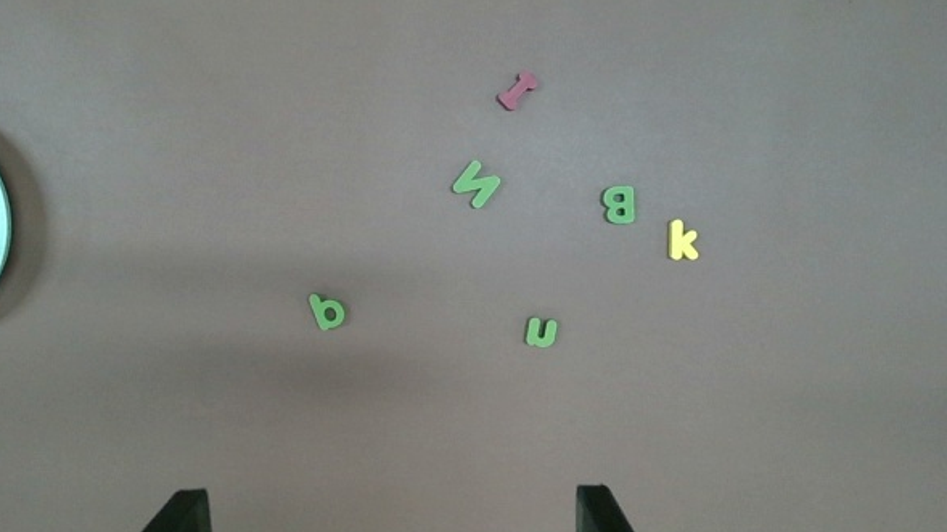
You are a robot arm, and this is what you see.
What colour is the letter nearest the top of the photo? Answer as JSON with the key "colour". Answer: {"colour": "pink"}
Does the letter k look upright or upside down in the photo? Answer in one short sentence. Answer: The letter k looks upright.
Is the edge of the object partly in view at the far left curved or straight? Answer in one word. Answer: Curved
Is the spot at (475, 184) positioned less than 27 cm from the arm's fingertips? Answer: No
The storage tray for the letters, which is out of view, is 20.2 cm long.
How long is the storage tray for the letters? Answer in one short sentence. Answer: The storage tray is 20.2 cm long.
